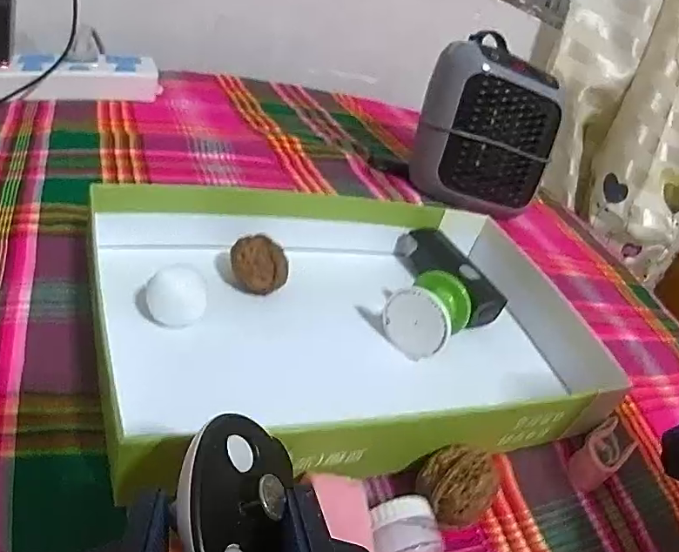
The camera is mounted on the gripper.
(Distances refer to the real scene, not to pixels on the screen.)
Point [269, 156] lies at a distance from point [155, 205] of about 166 millimeters.
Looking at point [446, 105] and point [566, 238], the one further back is point [566, 238].
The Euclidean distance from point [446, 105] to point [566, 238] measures 194 millimeters.
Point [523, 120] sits 390 millimeters from the camera.
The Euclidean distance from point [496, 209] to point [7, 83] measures 415 millimeters.
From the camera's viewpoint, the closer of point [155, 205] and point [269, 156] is point [155, 205].
